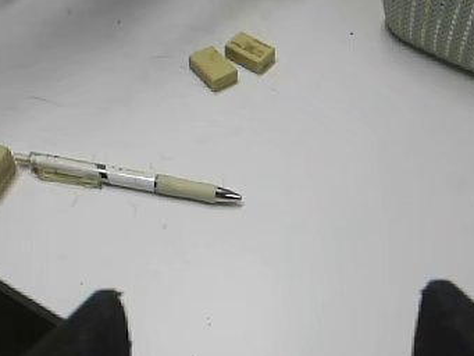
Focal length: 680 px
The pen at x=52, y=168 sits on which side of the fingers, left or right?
left

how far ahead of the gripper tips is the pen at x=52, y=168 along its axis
0.301 metres

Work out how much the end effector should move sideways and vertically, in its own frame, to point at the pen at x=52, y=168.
0.135 metres to the left, 0.091 metres down

